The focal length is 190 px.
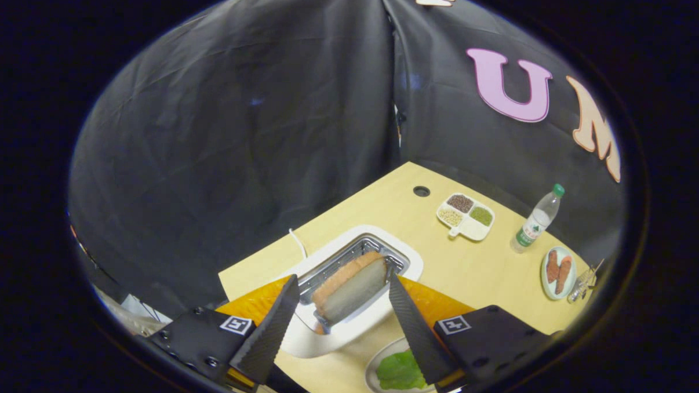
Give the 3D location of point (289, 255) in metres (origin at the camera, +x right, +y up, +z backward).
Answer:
(-0.144, -0.160, -0.418)

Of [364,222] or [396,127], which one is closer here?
[364,222]

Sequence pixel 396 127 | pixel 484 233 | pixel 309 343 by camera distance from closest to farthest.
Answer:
pixel 309 343, pixel 484 233, pixel 396 127

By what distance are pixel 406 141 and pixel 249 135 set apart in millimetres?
613

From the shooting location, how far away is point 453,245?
1.294 ft

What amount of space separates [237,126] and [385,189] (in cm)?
52.9

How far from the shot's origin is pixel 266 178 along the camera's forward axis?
0.62 meters

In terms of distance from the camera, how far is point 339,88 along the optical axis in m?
0.58

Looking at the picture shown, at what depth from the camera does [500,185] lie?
0.55m

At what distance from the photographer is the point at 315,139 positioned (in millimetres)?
649

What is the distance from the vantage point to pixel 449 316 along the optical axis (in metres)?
0.07

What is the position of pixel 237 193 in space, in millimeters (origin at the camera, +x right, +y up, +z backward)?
(-387, 17, -580)

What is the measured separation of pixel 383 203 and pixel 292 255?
30.9cm

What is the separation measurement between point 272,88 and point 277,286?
1.999 ft

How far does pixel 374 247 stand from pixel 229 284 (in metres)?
0.35

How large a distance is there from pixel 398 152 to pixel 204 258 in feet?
3.36

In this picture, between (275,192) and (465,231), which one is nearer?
(465,231)

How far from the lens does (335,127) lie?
2.169 ft

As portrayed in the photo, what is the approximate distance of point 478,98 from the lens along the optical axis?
0.45m

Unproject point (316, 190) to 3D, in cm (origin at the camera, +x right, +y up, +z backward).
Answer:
(-13.3, 2.6, -74.8)

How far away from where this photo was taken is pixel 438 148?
68.4cm

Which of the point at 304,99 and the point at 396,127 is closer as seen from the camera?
the point at 304,99

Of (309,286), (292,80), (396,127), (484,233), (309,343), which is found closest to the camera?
(309,343)
